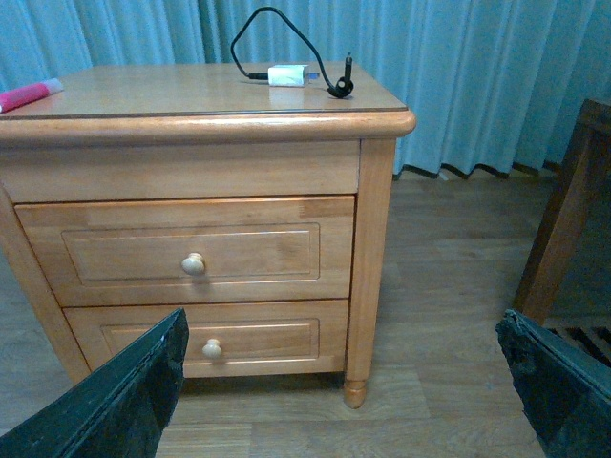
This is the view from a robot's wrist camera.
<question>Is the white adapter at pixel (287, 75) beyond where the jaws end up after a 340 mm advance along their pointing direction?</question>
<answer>yes</answer>
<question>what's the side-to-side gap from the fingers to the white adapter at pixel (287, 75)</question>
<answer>33 mm left</answer>
